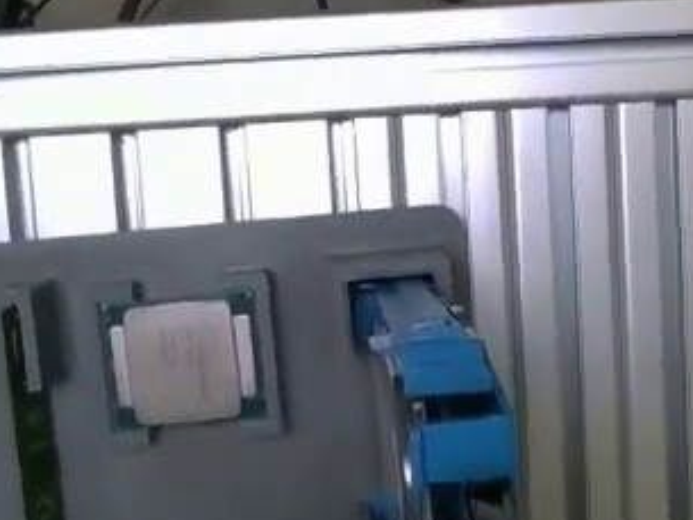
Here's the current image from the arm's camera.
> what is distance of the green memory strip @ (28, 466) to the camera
It's roughly 32.1 centimetres from the lens.
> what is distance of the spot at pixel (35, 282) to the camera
It's roughly 32.2 centimetres from the lens.
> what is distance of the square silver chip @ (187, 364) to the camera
It's roughly 31.7 centimetres from the lens.
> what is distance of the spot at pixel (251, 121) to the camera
It's roughly 33.7 centimetres from the lens.
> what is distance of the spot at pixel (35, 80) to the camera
It's roughly 33.4 centimetres from the lens.
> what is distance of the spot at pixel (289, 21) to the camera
It's roughly 33.4 centimetres from the lens.
